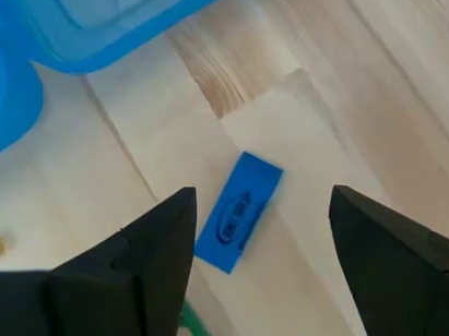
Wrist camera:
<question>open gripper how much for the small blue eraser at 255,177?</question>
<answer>around 1.8 centimeters</answer>
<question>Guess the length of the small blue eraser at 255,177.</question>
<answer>around 5.1 centimeters</answer>
